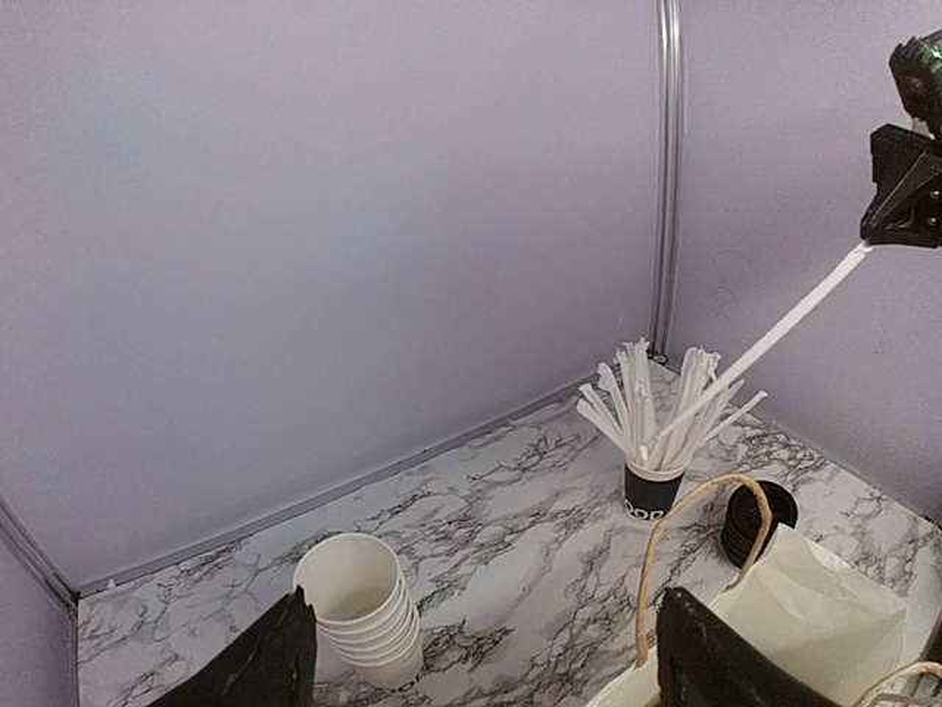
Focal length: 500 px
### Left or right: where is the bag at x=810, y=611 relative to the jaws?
right

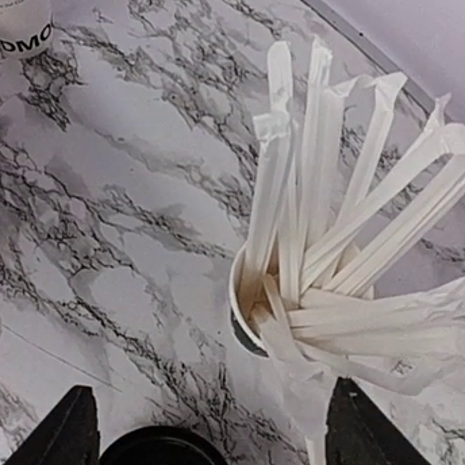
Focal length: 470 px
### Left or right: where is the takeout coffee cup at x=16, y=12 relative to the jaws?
left

